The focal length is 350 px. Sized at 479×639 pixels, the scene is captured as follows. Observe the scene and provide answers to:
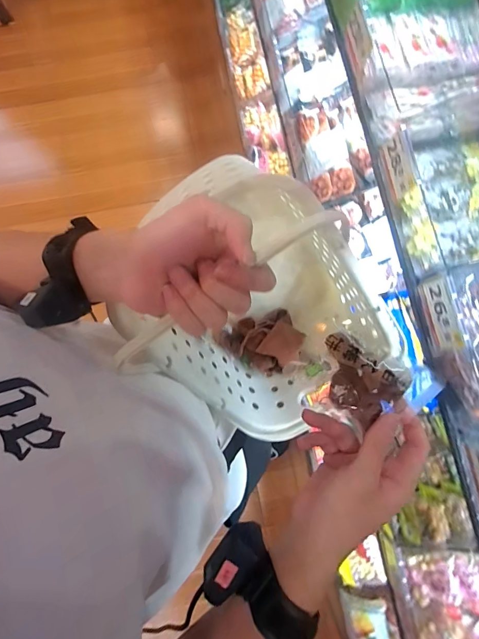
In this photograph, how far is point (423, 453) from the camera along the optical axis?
0.321m

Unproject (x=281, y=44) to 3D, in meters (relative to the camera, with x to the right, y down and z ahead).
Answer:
(0.101, -0.688, 0.823)

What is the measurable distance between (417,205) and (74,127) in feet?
5.734

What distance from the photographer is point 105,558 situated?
0.733 feet

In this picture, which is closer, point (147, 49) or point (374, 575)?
point (374, 575)

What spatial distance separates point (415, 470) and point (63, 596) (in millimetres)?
269

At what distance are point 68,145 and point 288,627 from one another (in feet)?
6.403

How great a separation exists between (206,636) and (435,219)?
579mm

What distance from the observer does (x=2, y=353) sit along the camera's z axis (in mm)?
232

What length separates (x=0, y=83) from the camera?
171.5cm

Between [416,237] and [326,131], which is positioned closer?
[416,237]

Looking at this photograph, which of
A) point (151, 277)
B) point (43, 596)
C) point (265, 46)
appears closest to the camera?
point (43, 596)

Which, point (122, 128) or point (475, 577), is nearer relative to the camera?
point (475, 577)

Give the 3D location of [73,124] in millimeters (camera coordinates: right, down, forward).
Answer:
(-828, -984, 1646)

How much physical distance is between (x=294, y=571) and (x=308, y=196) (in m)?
0.316

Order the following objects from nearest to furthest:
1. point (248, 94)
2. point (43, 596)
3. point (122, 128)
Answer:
point (43, 596)
point (248, 94)
point (122, 128)

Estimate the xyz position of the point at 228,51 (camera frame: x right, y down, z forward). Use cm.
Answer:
(-3.9, -88.7, 108.5)

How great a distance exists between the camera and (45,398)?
23.9 centimetres

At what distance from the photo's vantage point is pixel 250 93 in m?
1.052

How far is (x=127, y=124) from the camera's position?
161.5cm

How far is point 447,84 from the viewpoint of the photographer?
0.574 metres

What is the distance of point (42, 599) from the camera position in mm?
184

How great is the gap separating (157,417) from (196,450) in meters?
0.078
